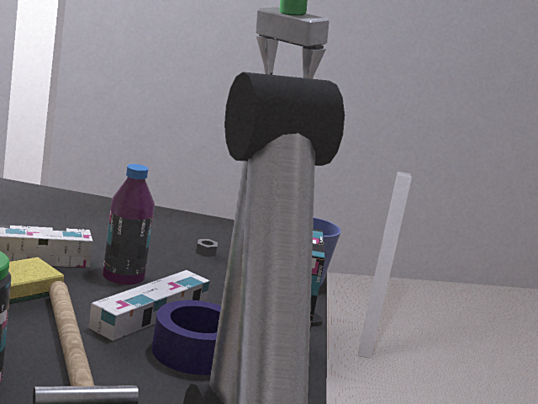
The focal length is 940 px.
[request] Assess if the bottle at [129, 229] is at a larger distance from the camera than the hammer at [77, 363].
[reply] yes
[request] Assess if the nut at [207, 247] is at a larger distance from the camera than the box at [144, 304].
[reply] yes
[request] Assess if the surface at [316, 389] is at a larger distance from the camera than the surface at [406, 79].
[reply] no
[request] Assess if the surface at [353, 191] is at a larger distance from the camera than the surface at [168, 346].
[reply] yes
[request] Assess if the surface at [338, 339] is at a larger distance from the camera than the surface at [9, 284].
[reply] yes
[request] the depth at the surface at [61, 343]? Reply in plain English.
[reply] The photo places the surface at [61, 343] at a depth of 1.13 meters.
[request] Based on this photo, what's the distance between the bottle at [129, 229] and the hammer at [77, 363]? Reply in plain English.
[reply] The actual distance between the bottle at [129, 229] and the hammer at [77, 363] is close to 0.30 meters.
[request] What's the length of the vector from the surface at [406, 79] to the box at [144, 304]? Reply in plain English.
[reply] The distance separating the surface at [406, 79] and the box at [144, 304] is roughly 2.81 meters.
